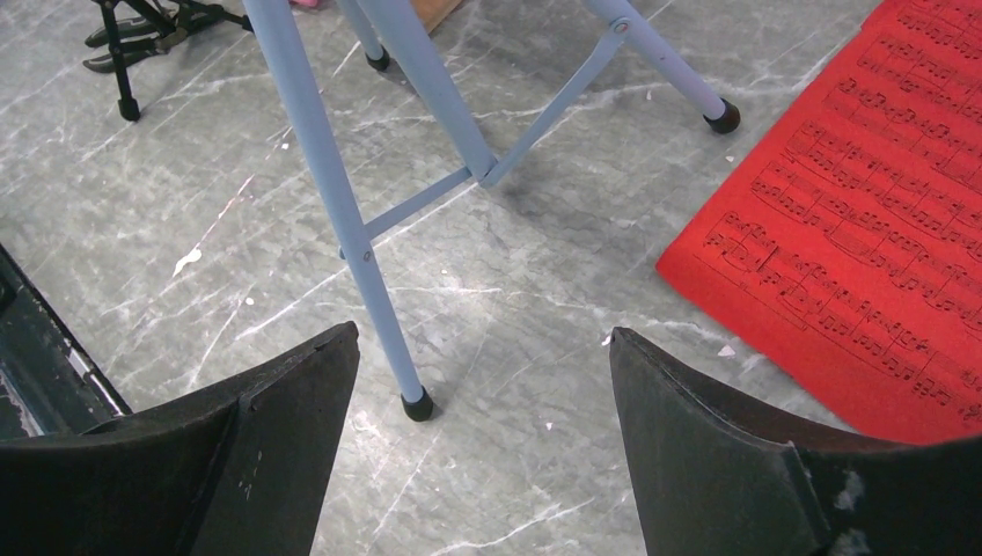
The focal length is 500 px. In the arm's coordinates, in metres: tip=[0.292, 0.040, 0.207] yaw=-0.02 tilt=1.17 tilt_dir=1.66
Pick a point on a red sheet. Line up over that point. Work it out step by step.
Red sheet: at (827, 254)
Where the gripper would land: (566, 386)
Offset right in the picture ~ 0.169 m
Offset up in the picture ~ 0.079 m
Picture right, in the arm's axes = (cos(yaw), sin(yaw)) = (cos(-0.02), sin(-0.02)) = (1.000, -0.020)
Picture up, in the arm's axes = (-sin(yaw), cos(yaw)) = (0.020, 1.000)
Move = offset right * picture right + offset up * picture up = 0.169 * (1.000, -0.020) + 0.079 * (0.020, 1.000) = (0.171, 0.076) m
Goal = tip + move = (0.292, 0.040) + (0.171, 0.076) = (0.463, 0.116) m
Distance to move = sqrt(0.171**2 + 0.076**2) = 0.187 m
Already lined up (within 0.02 m)? 0.187 >= 0.02, so no
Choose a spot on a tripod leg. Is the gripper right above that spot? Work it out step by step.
Tripod leg: at (673, 68)
Where the gripper would land: (566, 386)
Offset right in the picture ~ 0.080 m
Offset up in the picture ~ 0.174 m
Picture right, in the arm's axes = (cos(yaw), sin(yaw)) = (cos(-0.02), sin(-0.02)) = (1.000, -0.020)
Picture up, in the arm's axes = (-sin(yaw), cos(yaw)) = (0.020, 1.000)
Move = offset right * picture right + offset up * picture up = 0.080 * (1.000, -0.020) + 0.174 * (0.020, 1.000) = (0.083, 0.172) m
Goal = tip + move = (0.292, 0.040) + (0.083, 0.172) = (0.375, 0.212) m
Distance to move = sqrt(0.083**2 + 0.172**2) = 0.191 m
Lined up (within 0.02 m)? 0.191 >= 0.02, so no
